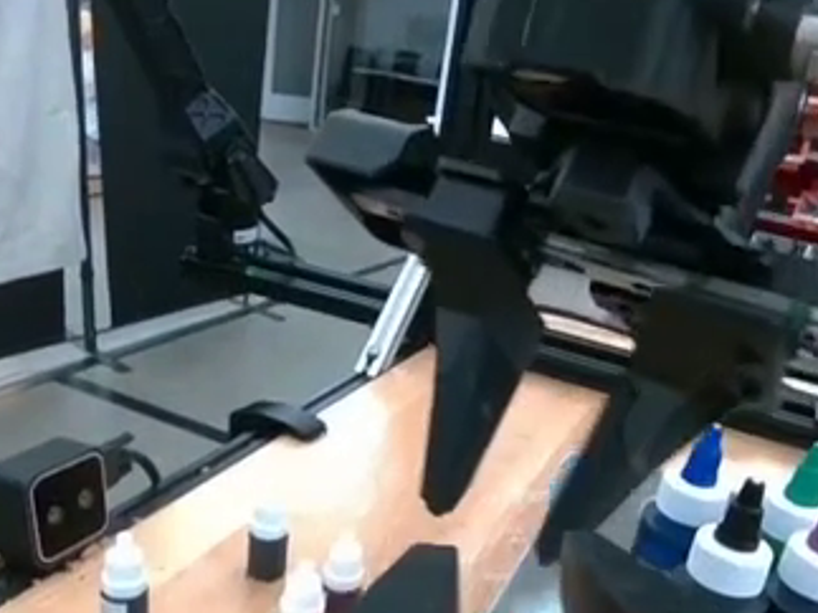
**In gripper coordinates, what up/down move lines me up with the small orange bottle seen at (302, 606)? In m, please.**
0.129 m down

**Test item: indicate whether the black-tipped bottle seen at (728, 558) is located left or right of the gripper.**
right

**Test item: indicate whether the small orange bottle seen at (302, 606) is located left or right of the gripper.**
left

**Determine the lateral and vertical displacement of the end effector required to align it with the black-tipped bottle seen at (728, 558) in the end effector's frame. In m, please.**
0.091 m right; 0.089 m down

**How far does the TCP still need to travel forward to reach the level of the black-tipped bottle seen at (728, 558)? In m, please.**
about 0.155 m

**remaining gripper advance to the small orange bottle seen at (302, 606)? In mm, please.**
about 186 mm

